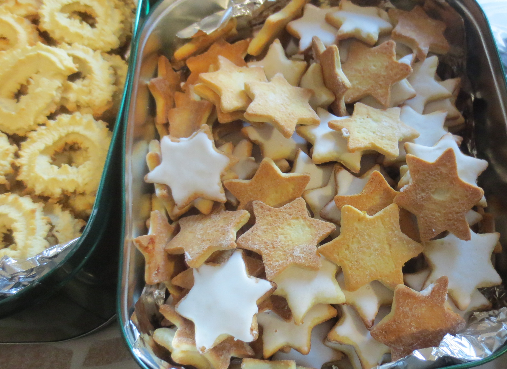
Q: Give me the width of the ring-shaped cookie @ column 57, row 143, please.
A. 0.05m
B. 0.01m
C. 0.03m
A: A
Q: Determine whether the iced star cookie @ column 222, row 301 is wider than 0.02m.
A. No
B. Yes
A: B
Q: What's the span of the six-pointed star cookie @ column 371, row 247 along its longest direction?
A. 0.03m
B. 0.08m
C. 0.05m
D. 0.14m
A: C
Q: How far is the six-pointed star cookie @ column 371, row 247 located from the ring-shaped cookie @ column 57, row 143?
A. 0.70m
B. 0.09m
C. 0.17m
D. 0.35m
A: C
